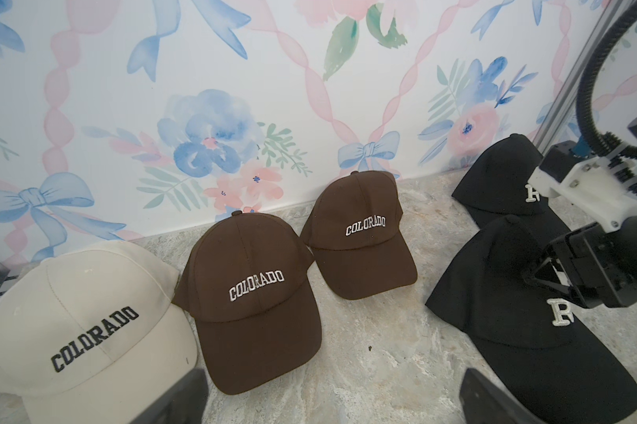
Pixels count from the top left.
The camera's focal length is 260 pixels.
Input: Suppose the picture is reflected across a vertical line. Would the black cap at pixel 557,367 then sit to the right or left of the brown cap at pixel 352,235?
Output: left
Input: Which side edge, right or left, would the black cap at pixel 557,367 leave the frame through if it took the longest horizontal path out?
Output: left
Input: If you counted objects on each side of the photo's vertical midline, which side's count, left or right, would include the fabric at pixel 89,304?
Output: left
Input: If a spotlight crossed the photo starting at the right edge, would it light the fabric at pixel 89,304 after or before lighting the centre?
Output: after
